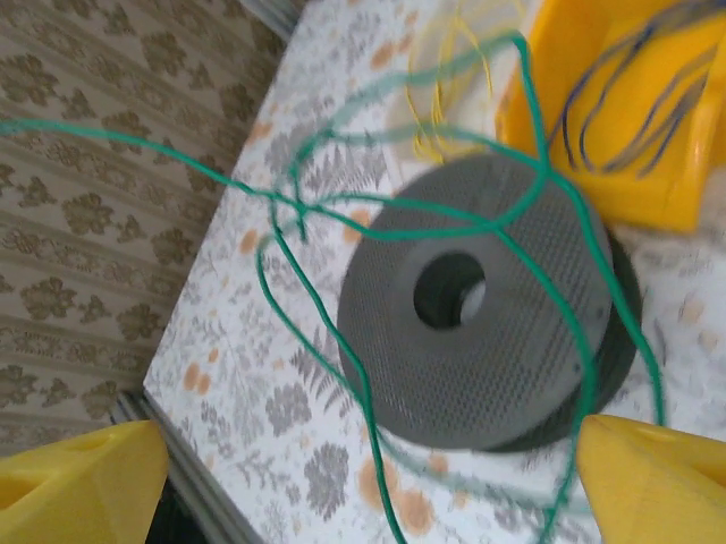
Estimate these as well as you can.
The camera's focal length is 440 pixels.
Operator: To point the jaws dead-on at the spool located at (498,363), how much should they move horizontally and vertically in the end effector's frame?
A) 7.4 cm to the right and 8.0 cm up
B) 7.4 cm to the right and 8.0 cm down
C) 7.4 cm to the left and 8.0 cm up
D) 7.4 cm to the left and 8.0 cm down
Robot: B)
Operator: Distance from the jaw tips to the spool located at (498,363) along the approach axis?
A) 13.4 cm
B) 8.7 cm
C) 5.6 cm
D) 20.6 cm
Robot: A)
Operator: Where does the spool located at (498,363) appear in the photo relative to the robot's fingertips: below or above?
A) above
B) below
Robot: A)
